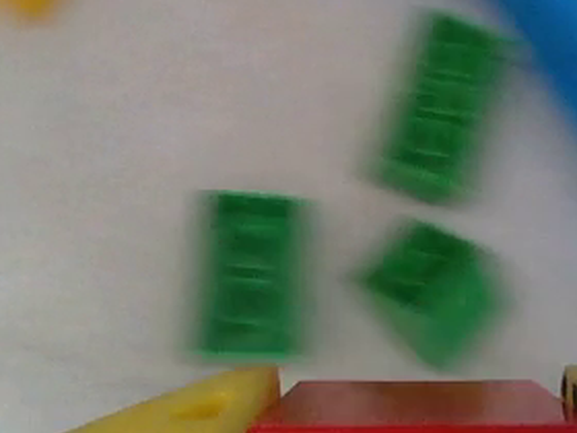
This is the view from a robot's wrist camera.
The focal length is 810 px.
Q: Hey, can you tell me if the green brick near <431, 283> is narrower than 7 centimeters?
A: yes
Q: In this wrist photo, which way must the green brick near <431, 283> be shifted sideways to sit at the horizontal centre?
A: left
